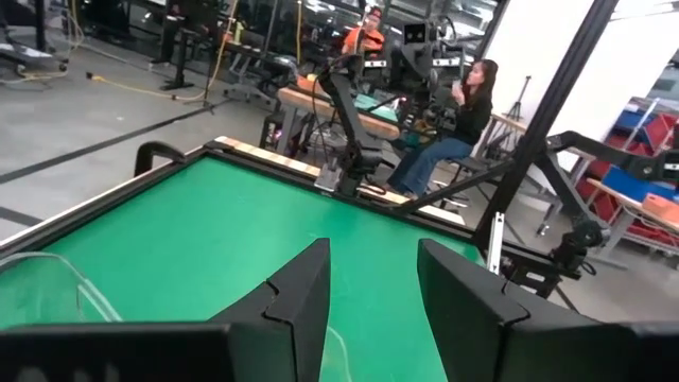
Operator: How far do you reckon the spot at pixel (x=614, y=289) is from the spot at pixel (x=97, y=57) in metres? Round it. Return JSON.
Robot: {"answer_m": 6.4}
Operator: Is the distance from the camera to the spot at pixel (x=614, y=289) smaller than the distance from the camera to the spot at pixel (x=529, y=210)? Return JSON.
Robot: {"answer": true}
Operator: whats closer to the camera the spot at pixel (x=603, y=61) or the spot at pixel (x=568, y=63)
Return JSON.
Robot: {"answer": "spot at pixel (x=568, y=63)"}
